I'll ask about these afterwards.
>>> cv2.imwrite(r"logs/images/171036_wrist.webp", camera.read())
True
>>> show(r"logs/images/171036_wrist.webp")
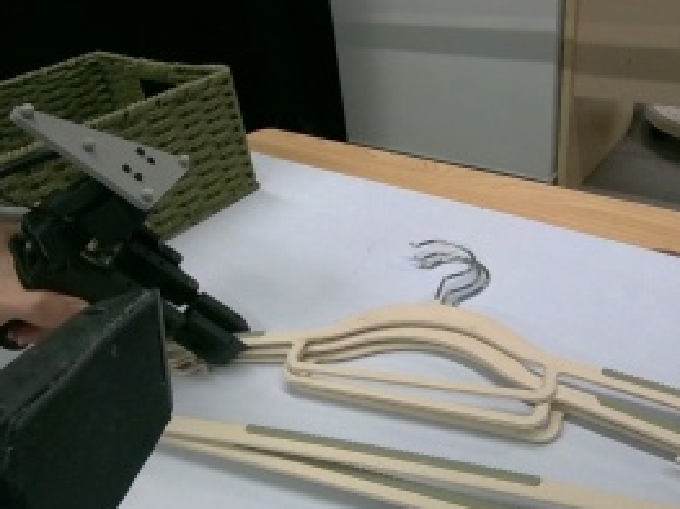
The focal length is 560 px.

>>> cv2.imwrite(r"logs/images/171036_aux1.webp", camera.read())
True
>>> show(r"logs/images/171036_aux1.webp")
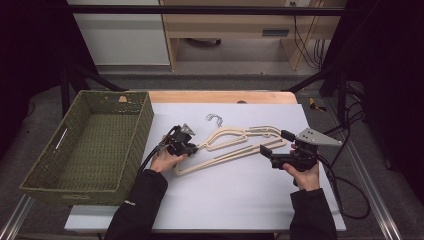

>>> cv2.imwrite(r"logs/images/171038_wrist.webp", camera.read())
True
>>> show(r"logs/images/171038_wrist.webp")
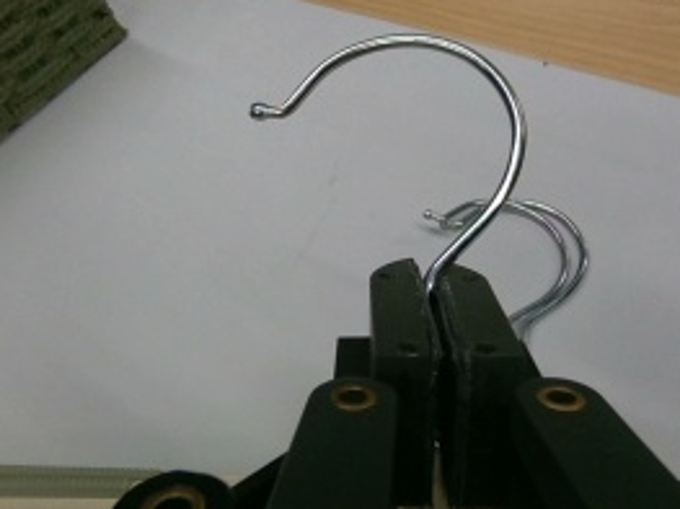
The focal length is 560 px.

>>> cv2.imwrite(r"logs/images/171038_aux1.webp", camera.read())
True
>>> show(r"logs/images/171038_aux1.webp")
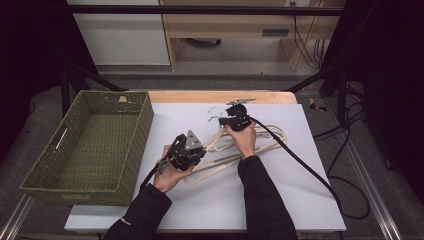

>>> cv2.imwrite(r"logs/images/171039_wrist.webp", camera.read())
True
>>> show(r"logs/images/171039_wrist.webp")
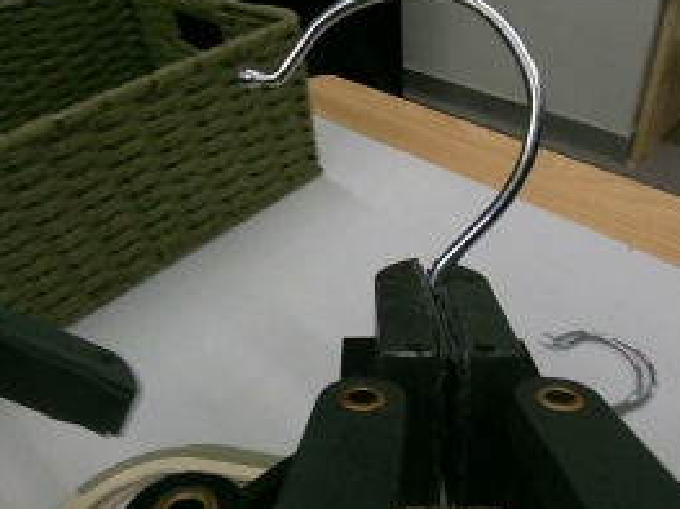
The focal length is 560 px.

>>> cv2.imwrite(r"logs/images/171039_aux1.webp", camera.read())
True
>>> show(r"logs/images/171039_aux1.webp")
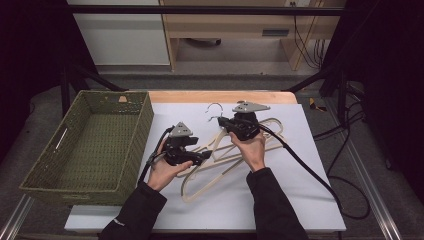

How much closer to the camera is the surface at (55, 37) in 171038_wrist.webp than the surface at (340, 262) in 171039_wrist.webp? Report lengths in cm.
7 cm
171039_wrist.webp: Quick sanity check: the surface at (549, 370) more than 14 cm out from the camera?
yes
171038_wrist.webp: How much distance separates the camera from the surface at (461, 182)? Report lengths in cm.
roughly 22 cm
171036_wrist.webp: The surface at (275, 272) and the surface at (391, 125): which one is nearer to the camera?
the surface at (275, 272)
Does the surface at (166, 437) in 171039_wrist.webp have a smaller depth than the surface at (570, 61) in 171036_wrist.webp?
yes
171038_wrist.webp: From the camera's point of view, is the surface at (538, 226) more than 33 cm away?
no
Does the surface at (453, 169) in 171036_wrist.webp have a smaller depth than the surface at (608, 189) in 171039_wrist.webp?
no
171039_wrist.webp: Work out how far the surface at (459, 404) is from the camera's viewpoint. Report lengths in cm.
roughly 8 cm
